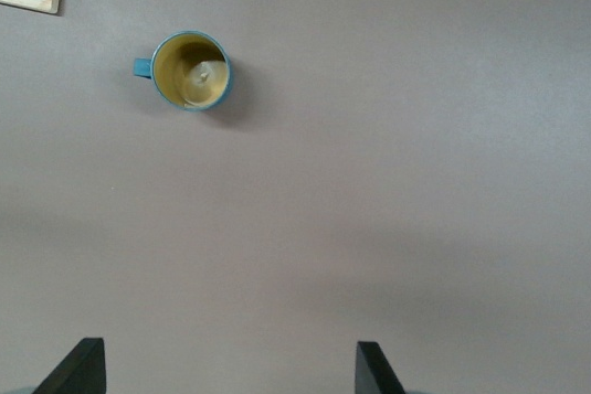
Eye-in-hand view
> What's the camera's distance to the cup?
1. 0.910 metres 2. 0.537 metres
2.
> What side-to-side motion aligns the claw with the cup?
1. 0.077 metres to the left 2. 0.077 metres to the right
1.
